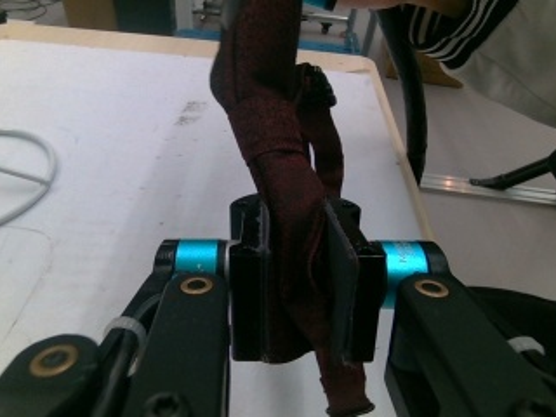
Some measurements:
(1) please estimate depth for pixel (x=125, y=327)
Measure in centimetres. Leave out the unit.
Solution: 6.5
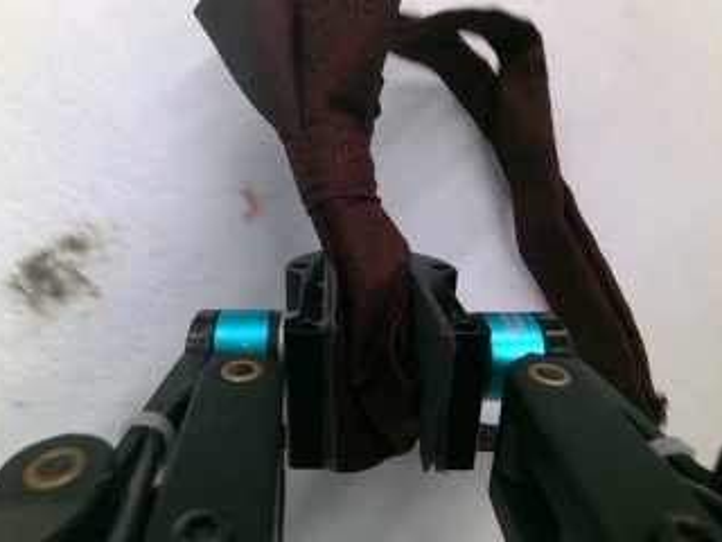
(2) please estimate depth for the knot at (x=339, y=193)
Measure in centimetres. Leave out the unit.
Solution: 8.9
